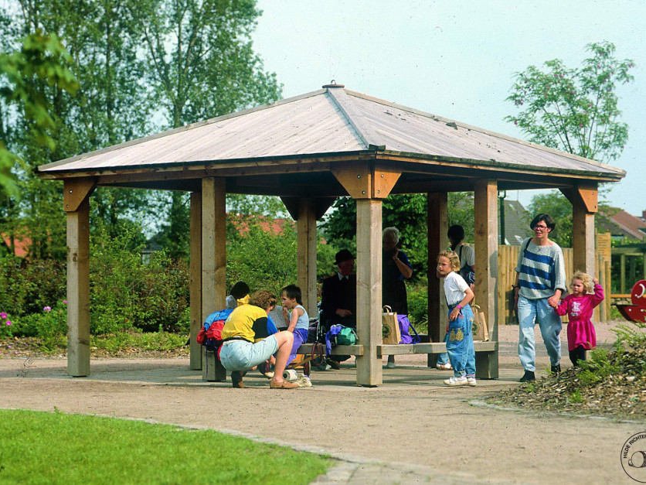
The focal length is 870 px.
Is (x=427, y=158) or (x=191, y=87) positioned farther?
(x=191, y=87)

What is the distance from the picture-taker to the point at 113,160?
12.2 m

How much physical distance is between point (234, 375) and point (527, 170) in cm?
464

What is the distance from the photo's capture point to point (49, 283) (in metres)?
20.4

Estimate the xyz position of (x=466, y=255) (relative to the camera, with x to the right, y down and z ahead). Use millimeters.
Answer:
(1999, 183, 12246)

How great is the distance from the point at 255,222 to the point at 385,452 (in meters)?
21.3

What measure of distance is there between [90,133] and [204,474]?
3101cm

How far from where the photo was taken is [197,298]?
45.3ft

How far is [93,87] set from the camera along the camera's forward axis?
34883 millimetres

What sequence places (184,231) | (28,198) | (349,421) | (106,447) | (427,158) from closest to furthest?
(106,447) → (349,421) → (427,158) → (28,198) → (184,231)

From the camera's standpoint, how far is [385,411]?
8.37m

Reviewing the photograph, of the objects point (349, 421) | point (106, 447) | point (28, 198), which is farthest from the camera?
point (28, 198)

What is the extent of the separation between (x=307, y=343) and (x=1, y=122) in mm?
27747

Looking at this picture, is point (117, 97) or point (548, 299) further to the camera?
point (117, 97)

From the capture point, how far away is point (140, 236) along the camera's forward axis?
32.4 m

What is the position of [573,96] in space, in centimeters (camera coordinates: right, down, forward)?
(928, -541, 3257)

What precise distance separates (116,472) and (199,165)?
5.98 m

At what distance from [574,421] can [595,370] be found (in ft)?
5.21

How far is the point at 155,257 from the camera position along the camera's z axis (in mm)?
20907

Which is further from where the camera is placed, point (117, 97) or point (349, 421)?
point (117, 97)

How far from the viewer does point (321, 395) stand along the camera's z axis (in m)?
9.85

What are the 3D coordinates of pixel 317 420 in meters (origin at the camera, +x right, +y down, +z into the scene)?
(-0.05, 1.59, 7.85)

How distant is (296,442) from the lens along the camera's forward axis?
669 cm
